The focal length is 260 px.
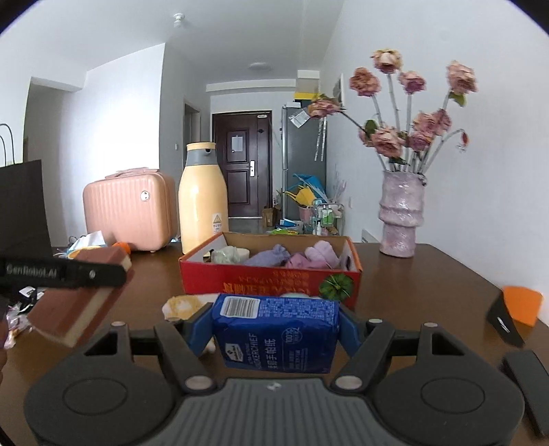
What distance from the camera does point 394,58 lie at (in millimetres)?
430

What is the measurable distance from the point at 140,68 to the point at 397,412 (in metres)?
3.620

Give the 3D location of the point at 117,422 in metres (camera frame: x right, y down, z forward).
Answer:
(-0.035, 0.040, 0.038)

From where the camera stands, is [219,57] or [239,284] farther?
[219,57]

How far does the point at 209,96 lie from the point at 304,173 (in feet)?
9.418

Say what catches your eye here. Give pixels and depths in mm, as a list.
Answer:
- yellow-white cloth (185, 305): 331 mm
- box (271, 278): 433 mm
- purple pouch (271, 256): 578 mm
- blue tissue pack (278, 333): 124 mm

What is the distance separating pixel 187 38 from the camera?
86.99 inches

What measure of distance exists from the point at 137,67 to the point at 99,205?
115.57 inches

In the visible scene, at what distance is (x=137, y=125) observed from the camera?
251.2 cm

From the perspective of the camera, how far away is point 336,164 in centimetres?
256.7

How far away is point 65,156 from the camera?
259.3 centimetres

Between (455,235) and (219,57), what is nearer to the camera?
(455,235)

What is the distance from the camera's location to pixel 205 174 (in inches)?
25.32

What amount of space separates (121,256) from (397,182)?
65.6cm

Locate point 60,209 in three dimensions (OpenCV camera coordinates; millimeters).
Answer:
(-3261, -546, 2823)

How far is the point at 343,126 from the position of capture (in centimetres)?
212.8

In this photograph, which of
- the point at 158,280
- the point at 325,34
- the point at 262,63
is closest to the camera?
the point at 158,280

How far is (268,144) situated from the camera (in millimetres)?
4672
